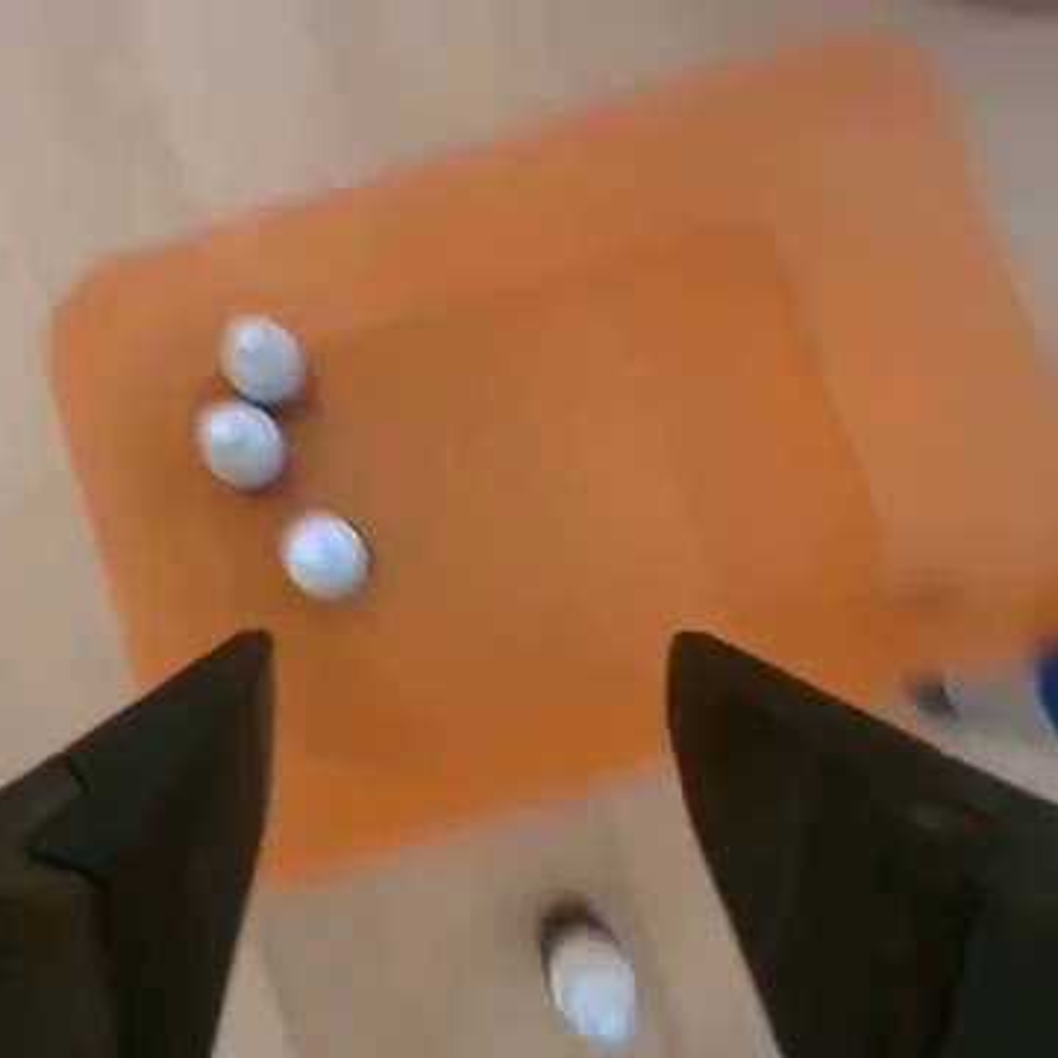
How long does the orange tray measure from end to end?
25 cm
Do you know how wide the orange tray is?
16 cm
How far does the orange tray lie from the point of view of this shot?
25 cm
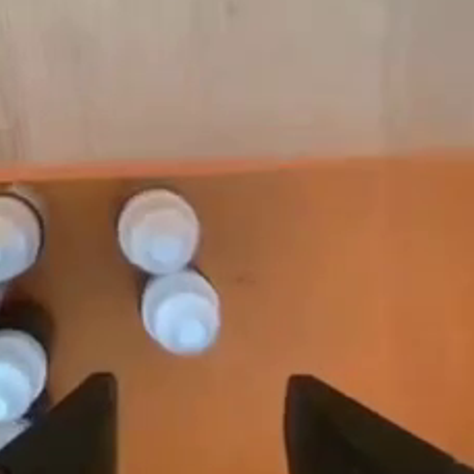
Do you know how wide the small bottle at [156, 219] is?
2 cm
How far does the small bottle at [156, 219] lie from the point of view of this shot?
14 cm
